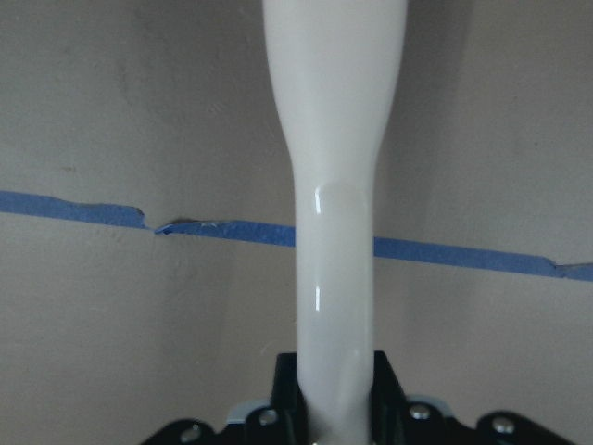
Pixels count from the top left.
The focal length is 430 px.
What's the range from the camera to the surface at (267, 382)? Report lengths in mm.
about 134 mm
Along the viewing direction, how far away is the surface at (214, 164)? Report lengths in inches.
about 7.1 in
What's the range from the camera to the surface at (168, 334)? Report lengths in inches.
about 8.4 in
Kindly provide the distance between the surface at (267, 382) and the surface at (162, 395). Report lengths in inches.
about 4.7 in
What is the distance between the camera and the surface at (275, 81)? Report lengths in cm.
about 12.9 cm
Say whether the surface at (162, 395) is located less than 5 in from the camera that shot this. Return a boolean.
false
